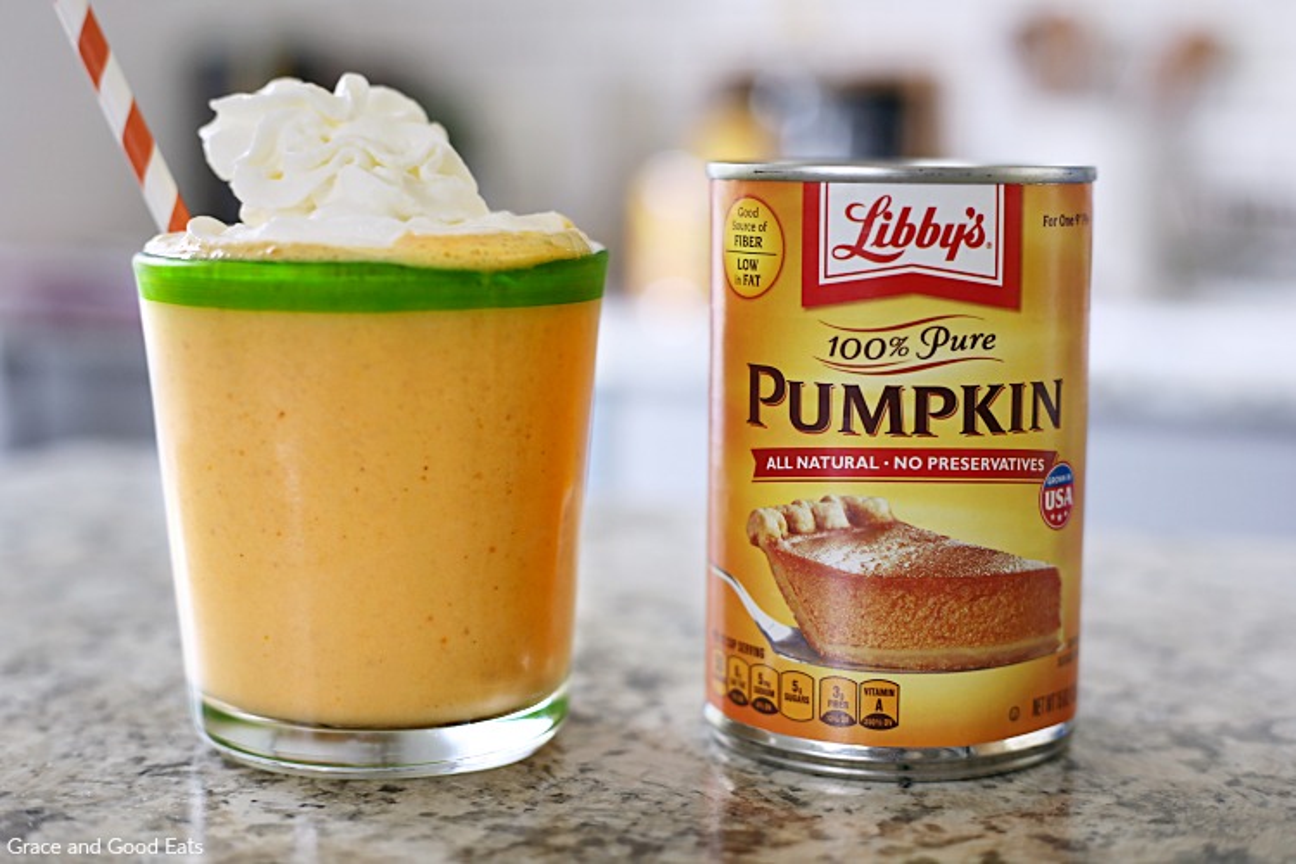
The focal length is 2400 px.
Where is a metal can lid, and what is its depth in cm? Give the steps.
Position in the image: (901, 173)
Edge pixels: (707, 170), (1094, 173)
Size in pixels = √((1094 - 707)² + (173 - 170)²) = 387 px
Physical size ≈ 7.3 cm
Depth = focal length · physical size / size in pixels = 2400 · 7.3 / 387 = 45.3 cm
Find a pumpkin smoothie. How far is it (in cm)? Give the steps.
Position in the image: (368, 444)
Edge pixels: (343, 82), (394, 771)
Size in pixels = √((394 - 343)² + (771 - 82)²) = 691 px
Physical size ≈ 13.3 cm
Depth = focal length · physical size / size in pixels = 2400 · 13.3 / 691 = 46.2 cm
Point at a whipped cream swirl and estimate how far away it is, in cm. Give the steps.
Position in the image: (344, 170)
Edge pixels: (203, 146), (569, 222)
Size in pixels = √((569 - 203)² + (222 - 146)²) = 374 px
Physical size ≈ 7.4 cm
Depth = focal length · physical size / size in pixels = 2400 · 7.4 / 374 = 47.5 cm
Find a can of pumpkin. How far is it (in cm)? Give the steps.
Position in the image: (897, 463)
Edge pixels: (887, 775), (902, 163)
Size in pixels = √((902 - 887)² + (775 - 163)²) = 612 px
Physical size ≈ 11.7 cm
Depth = focal length · physical size / size in pixels = 2400 · 11.7 / 612 = 45.9 cm
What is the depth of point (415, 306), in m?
0.447
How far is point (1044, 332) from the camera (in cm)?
45.8
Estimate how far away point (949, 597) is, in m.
0.456
